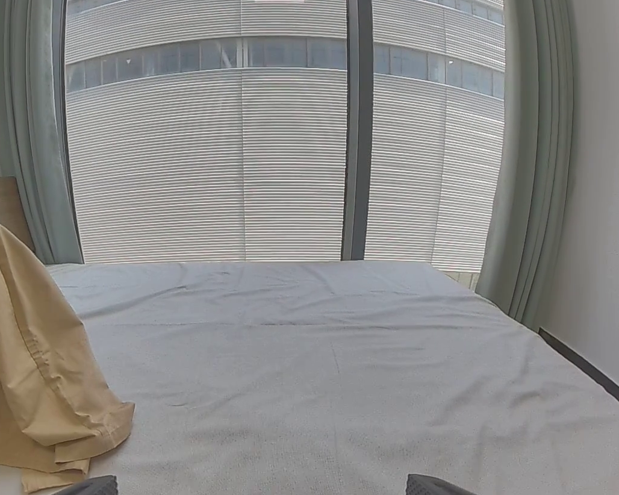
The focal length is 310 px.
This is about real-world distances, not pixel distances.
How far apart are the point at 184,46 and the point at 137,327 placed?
1.354 metres

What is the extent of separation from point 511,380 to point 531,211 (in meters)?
1.219

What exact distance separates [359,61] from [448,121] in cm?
50.6

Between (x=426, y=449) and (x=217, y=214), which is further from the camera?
(x=217, y=214)

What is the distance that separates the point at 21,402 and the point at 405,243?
1.560 m

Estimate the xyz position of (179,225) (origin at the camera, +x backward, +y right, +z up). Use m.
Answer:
(-1.472, -0.633, 0.126)

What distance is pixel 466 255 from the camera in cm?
159.9

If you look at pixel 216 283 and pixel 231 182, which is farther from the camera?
pixel 231 182

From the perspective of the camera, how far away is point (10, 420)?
0.306 meters

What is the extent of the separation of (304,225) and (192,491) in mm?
1359

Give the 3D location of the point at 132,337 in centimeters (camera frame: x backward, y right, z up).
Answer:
(-62.9, -41.4, -19.7)

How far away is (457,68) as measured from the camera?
1.443 metres

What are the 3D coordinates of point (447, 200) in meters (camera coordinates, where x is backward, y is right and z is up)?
(-1.536, 0.681, 0.250)

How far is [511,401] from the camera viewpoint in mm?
480

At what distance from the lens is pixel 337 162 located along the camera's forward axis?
1542 millimetres

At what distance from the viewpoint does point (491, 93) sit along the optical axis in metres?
1.468

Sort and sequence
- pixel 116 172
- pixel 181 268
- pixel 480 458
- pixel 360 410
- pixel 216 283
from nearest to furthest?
pixel 480 458, pixel 360 410, pixel 216 283, pixel 181 268, pixel 116 172

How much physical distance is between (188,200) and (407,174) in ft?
3.447

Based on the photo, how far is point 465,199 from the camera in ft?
5.062

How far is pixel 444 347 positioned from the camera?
68.3cm

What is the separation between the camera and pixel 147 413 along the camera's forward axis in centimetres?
39.8

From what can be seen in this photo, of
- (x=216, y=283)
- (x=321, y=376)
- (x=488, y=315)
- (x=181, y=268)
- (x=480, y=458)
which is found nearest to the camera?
(x=480, y=458)

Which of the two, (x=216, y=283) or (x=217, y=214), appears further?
(x=217, y=214)
